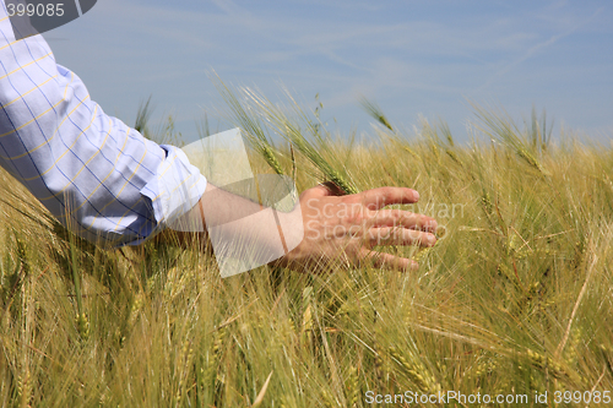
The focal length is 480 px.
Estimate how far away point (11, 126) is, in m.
0.490
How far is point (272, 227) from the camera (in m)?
0.648
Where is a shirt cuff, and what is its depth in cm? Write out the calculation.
Pixel: (173, 188)
Endpoints: (150, 238), (183, 152)
Size in pixels = √((183 − 150)² + (238 − 152)²) = 92 px
Physical size ≈ 11.5 cm
Depth = focal length × physical size / size in pixels = 480 × 11.5 / 92 = 60.0 cm
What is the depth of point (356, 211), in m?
0.732
